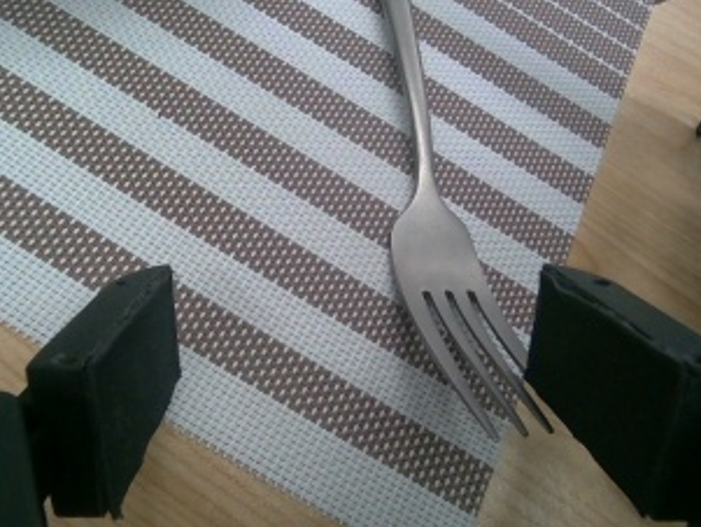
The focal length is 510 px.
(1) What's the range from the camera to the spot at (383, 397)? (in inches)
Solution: 4.6 in
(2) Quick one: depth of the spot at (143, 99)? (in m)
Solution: 0.123 m
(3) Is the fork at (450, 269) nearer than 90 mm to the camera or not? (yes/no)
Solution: no
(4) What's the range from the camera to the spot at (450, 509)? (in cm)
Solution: 11.2 cm
